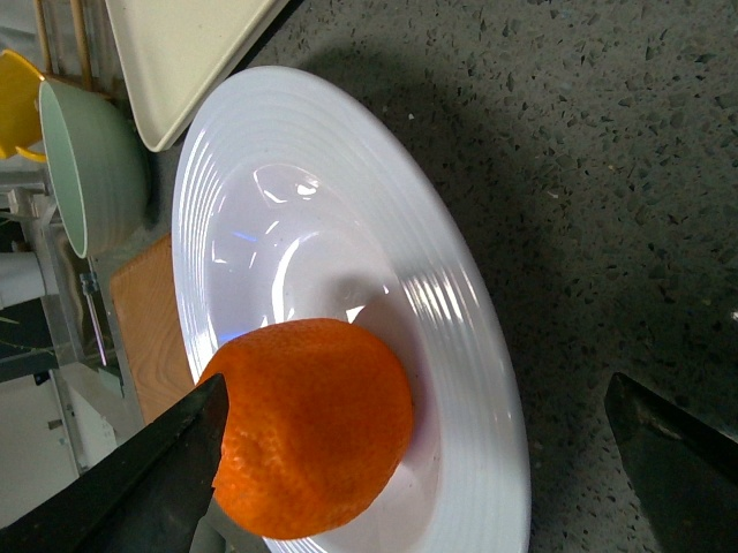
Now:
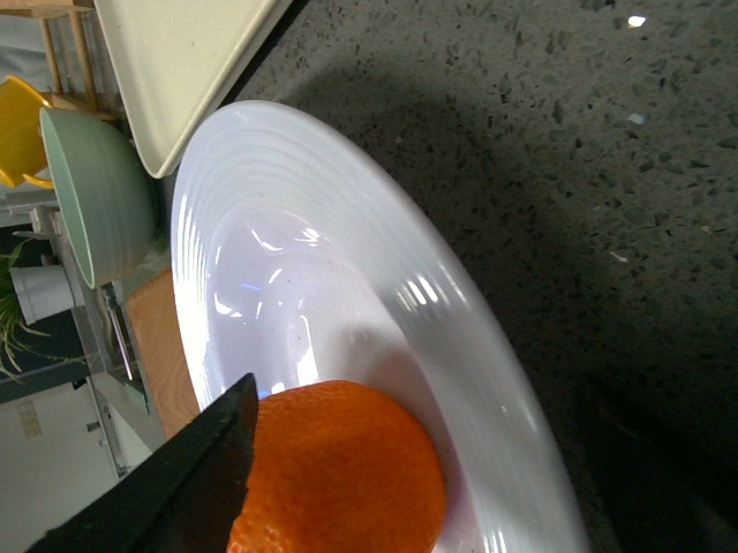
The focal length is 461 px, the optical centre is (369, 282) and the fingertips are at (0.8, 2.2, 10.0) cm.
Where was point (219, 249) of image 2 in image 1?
[222, 202]
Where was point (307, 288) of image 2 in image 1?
[302, 238]
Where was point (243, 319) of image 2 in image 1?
[237, 268]
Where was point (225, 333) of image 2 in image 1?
[218, 279]
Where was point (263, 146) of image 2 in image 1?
[274, 105]
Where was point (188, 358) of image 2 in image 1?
[180, 309]
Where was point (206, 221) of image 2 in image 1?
[212, 176]
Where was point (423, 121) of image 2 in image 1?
[406, 92]
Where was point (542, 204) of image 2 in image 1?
[497, 156]
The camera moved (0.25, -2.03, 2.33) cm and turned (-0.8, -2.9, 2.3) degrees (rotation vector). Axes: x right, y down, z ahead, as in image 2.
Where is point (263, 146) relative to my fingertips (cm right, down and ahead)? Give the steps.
Same point in image 1: (274, 105)
Lens distortion: small
Without the rotation = (274, 105) rotated by (0.8, 2.9, -2.3) degrees = (291, 103)
Shift in y = 103 - 146 = -43 px
Pixels from centre = 103 - 282 = -179 px
Depth = (focal length * move down - pixels from centre * move ahead) / shift = (461 * (-2.03) - (-179) * 2.33) / (-43) = (-935.83 - (-417.07)) / (-43) = -518.76 / (-43) = 12.1 cm
Right of the camera = (x - centre x) * depth / focal length = (263 - 369) * 12.1 / 461 = -2.8 cm
Down from the camera = (y - centre y) * depth / focal length = (146 - 282) * 12.1 / 461 = -3.6 cm
Offset = (right, down, depth) - fingertips = (-2.8, -3.6, 12.1) - (0.8, 2.2, 10.0) = (-3.6, -5.8, 2.1) cm
Is that point where the fingertips would close? no
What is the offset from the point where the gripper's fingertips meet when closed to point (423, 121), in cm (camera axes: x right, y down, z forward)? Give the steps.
Same point in image 1: (406, 92)
Lens distortion: small
Without the rotation = (406, 92) rotated by (0.8, 2.9, -2.3) degrees = (422, 82)
Shift in y = 82 - 121 = -39 px
Pixels from centre = 82 - 282 = -200 px
Depth = (focal length * move down - pixels from centre * move ahead) / shift = (461 * (-2.03) - (-200) * 2.33) / (-39) = (-935.83 - (-466)) / (-39) = -469.83 / (-39) = 12.0 cm
Right of the camera = (x - centre x) * depth / focal length = (423 - 369) * 12.0 / 461 = 1.4 cm
Down from the camera = (y - centre y) * depth / focal length = (121 - 282) * 12.0 / 461 = -4.2 cm
Offset = (right, down, depth) - fingertips = (1.4, -4.2, 12.0) - (0.8, 2.2, 10.0) = (0.6, -6.4, 2.0) cm
Is that point where the fingertips would close? no
